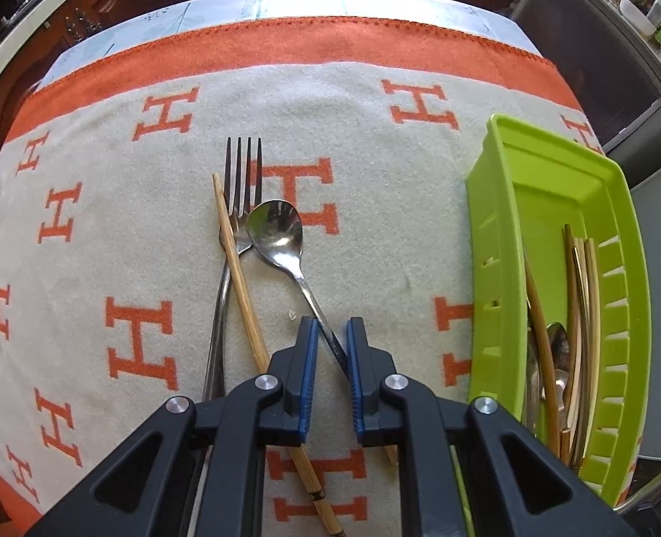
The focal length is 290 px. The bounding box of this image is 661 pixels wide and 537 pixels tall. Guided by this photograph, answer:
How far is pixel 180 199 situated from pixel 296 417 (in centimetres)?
12.8

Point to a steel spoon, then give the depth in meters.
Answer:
(277, 237), 0.137 meters

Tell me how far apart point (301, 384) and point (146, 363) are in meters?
0.096

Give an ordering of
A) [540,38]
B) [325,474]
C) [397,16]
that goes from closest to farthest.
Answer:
[325,474] → [397,16] → [540,38]

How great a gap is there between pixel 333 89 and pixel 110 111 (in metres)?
0.179

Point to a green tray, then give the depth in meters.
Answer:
(493, 232), 0.117 meters

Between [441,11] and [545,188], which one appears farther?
[441,11]

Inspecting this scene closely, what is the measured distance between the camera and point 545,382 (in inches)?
4.38

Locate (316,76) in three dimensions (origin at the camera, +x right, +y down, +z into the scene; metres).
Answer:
(-0.010, -0.130, 0.168)

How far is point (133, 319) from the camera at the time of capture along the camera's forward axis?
0.419 ft

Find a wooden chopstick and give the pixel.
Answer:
[241,280]

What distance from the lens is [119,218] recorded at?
14.0 cm

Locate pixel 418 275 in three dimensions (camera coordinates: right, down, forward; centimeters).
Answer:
(4.3, 0.4, 13.9)

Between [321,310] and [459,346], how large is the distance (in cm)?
7.0

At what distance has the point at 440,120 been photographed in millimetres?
163

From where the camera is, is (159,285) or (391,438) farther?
(159,285)

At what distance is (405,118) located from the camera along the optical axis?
0.161 metres

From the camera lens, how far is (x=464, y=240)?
0.144 metres

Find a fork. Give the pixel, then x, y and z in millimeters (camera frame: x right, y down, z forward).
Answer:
(241, 185), at (-47, -43, 146)

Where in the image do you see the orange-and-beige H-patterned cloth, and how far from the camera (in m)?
[102, 256], 0.134 m

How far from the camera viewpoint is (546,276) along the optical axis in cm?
13.8

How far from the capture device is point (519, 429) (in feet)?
0.178
